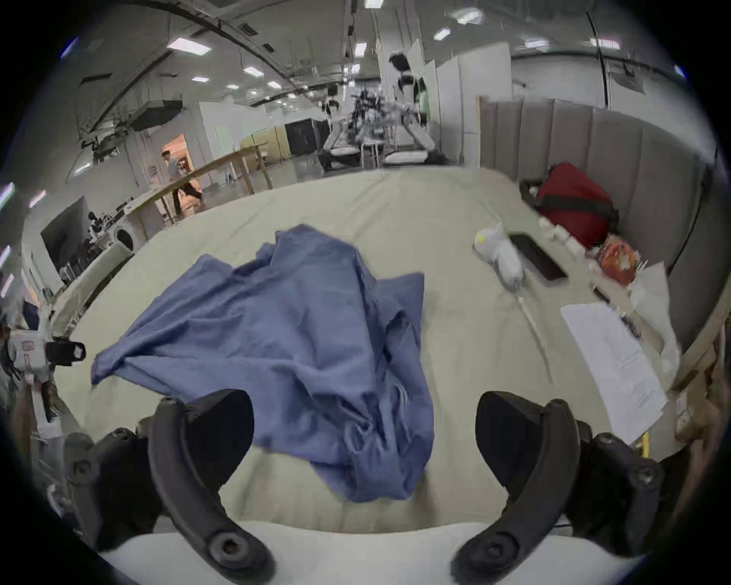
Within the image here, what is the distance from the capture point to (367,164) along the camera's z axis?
3108 mm

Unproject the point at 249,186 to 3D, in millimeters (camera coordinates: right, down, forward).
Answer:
(-1011, -922, 1558)

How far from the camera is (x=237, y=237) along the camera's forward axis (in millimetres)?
505

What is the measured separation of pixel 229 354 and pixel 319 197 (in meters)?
0.571

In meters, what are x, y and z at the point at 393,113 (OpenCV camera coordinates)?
(0.292, -1.925, 1.790)

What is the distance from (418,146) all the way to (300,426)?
2660 millimetres

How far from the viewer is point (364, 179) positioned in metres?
0.766

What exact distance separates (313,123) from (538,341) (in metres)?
7.970

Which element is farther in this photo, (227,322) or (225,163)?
(225,163)

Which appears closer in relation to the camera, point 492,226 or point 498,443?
point 498,443

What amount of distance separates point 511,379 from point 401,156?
240.7cm

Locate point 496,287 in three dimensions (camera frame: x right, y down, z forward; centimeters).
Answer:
(18.3, -0.7, 26.9)

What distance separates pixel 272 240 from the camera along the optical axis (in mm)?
450

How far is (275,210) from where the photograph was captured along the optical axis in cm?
62.4

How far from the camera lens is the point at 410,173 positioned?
77.1cm

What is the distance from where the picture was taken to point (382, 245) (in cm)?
37.4

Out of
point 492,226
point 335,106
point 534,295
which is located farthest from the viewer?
point 335,106

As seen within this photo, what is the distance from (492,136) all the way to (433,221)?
0.694 m

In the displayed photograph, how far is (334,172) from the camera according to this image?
3193mm

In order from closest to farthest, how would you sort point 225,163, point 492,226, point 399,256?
point 399,256 → point 492,226 → point 225,163

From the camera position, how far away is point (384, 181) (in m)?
0.712

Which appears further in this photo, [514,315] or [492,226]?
[492,226]

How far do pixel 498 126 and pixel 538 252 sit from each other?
0.706 meters
